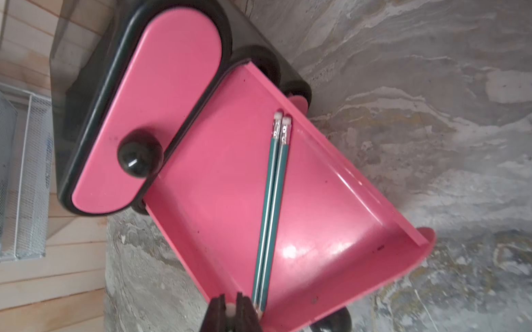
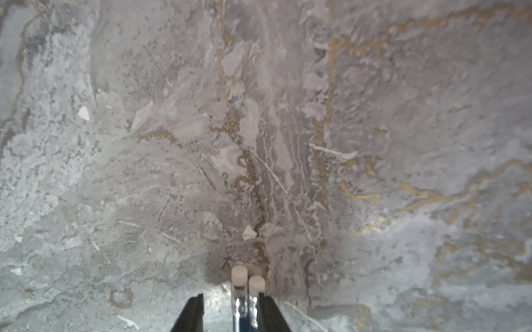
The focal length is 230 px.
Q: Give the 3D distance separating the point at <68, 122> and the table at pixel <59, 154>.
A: 1.5 centimetres.
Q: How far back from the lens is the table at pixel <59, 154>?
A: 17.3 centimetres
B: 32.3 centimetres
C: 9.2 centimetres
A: C: 9.2 centimetres
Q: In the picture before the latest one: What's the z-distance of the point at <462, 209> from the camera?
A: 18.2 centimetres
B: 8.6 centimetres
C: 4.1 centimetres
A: A: 18.2 centimetres
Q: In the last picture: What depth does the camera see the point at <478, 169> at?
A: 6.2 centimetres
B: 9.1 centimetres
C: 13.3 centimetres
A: B: 9.1 centimetres
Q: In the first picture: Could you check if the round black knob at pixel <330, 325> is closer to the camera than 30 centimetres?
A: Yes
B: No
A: A: Yes
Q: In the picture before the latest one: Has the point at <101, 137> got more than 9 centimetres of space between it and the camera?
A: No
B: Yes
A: B: Yes
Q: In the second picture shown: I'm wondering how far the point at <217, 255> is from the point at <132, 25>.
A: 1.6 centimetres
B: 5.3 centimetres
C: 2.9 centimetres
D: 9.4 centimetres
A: D: 9.4 centimetres
